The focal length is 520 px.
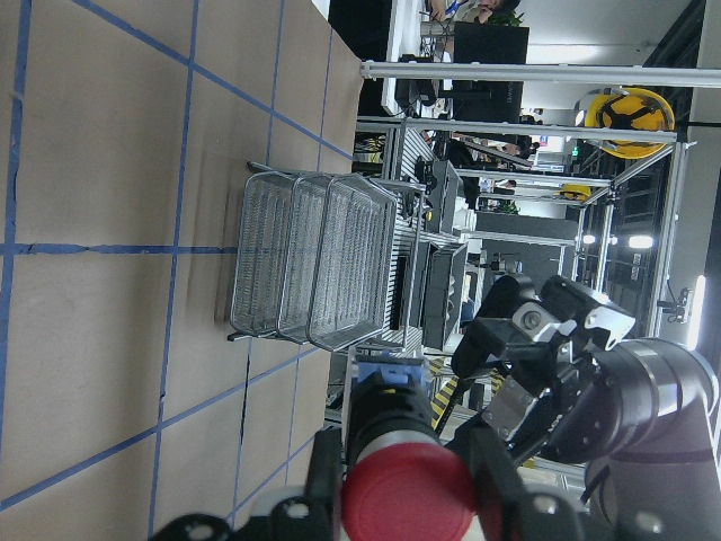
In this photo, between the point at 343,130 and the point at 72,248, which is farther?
the point at 343,130

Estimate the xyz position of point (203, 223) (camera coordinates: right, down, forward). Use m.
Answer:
(-0.226, -0.069, 0.737)

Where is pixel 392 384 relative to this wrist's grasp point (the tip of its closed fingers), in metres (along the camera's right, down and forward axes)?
(-0.003, -0.021, 0.009)

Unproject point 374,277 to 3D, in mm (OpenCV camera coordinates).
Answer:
(22, 10, 1031)

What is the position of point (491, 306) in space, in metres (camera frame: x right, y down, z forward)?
(0.093, 0.024, 0.378)

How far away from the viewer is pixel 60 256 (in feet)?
1.67

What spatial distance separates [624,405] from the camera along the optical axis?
0.29 m

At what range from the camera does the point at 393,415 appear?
0.497ft

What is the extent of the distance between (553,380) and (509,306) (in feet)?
0.33

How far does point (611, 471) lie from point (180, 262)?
1.817 ft

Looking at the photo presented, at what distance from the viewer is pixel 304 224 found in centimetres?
83.8

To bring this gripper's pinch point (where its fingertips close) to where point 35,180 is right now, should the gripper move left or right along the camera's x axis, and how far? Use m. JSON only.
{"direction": "left", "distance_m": 0.310}

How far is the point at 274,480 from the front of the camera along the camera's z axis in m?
1.12

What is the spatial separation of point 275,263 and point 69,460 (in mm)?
400

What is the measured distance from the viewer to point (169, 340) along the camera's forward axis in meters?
0.70

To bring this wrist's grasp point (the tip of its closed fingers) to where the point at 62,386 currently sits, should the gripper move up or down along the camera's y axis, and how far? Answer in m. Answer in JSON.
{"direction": "down", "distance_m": 0.059}

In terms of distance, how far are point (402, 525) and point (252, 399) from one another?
2.917 ft

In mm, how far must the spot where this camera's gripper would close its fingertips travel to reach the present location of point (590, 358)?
171

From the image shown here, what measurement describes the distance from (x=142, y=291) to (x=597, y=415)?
20.80 inches

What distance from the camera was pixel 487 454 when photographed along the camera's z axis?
12.6 centimetres

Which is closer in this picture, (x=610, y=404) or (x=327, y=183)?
(x=610, y=404)

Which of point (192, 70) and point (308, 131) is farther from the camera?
point (308, 131)

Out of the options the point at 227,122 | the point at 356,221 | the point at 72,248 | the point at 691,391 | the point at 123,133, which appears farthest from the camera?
the point at 356,221

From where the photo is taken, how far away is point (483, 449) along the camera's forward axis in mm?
129

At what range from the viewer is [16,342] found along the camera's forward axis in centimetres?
47.5

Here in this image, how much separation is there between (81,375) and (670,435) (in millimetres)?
553

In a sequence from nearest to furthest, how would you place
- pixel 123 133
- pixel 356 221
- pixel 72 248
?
pixel 72 248 < pixel 123 133 < pixel 356 221
